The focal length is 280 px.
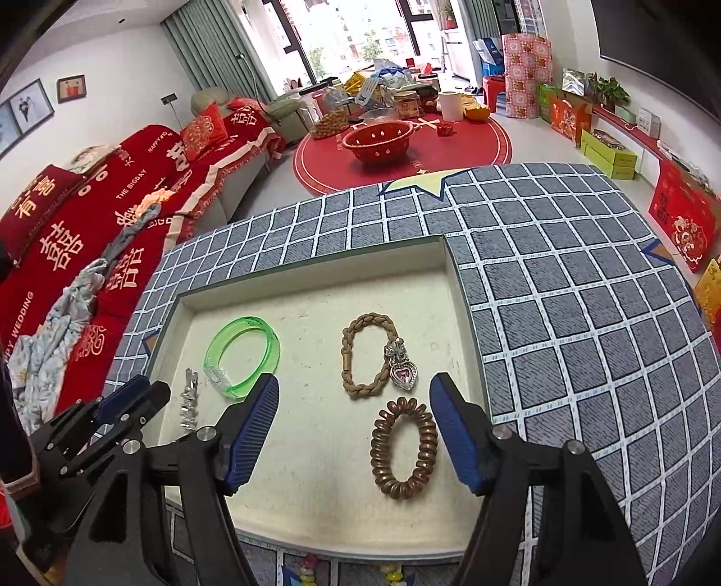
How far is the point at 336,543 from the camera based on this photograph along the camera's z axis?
4.92 inches

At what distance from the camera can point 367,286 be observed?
0.236 meters

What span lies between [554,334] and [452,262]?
94mm

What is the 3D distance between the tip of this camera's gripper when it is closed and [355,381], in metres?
0.060

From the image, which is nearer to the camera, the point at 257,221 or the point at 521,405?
the point at 521,405

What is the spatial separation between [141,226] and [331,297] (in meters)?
1.201

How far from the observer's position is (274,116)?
1.799 metres

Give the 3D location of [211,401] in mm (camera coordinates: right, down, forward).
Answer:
(-125, 83, 213)

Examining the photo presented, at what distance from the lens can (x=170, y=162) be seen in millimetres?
1457

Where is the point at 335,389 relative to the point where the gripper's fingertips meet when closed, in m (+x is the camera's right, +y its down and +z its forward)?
(-0.013, 0.021, 0.060)

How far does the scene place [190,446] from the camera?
66mm

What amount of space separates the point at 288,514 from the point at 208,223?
1.308 metres

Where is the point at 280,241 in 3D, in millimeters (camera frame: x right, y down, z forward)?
(-90, -82, 327)

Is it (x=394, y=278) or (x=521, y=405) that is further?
(x=394, y=278)

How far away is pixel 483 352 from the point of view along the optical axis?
0.572 feet

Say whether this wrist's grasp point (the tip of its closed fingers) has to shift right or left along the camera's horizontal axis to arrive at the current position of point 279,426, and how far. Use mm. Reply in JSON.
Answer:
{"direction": "left", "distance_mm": 55}

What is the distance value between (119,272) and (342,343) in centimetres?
107.7

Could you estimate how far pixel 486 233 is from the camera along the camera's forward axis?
0.235 m

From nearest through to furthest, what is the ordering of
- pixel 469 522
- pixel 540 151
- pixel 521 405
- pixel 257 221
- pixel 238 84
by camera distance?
pixel 469 522 < pixel 521 405 < pixel 257 221 < pixel 540 151 < pixel 238 84

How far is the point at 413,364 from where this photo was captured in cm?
17.9

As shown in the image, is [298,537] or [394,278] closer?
[298,537]

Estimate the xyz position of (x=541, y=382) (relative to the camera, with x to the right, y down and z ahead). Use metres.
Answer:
(0.124, 0.049, 0.147)

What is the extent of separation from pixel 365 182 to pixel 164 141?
196.2 centimetres

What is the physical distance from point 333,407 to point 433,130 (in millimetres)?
826

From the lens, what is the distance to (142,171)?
1.267 m

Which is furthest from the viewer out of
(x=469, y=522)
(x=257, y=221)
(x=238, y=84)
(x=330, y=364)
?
(x=238, y=84)

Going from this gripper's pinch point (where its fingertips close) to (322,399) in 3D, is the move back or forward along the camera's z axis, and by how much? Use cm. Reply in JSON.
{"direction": "forward", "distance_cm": 5.8}
